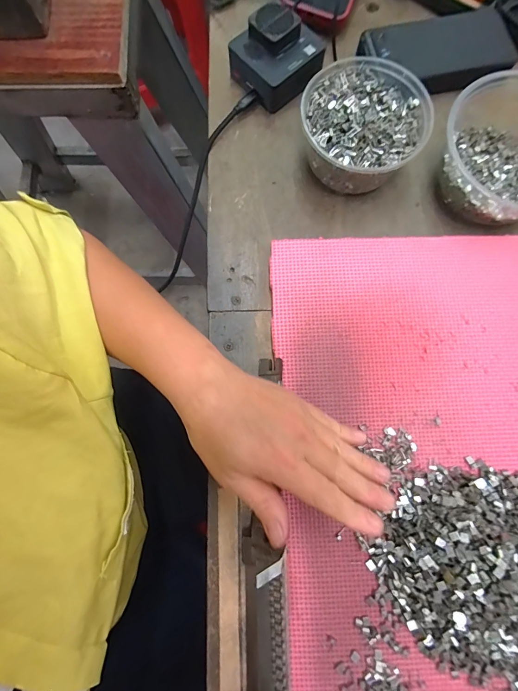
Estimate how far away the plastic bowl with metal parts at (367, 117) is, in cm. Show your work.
Endpoints: (366, 56), (366, 193)
Physical size ≈ 13.1 cm
Apparent size = 193 - 56 = 137 px
Focal length ≈ 330 px
Distance = focal length · physical size / apparent size = 330 · 13.1 / 137 = 31.6 cm
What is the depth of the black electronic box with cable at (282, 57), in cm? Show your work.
Endpoints: (299, 17), (239, 85)
Physical size ≈ 9.5 cm
Apparent size = √((299 - 239)² + (85 - 17)²) = 91 px
Distance = focal length · physical size / apparent size = 330 · 9.5 / 91 = 34.5 cm
